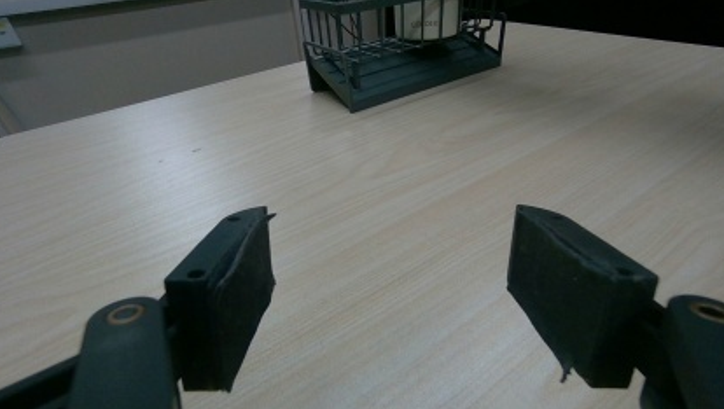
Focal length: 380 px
Pixel [317, 63] — depth?

Estimated at 43.8 centimeters.

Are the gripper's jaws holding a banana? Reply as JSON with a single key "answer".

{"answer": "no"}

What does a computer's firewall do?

It monitors network traffic and blocks connections that aren't allowed.

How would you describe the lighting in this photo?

Rather dim, with a soft sheen on the table

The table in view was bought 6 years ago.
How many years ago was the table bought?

6 years ago

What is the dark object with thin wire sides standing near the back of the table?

It is a dark wire rack or basket with a pale item inside.

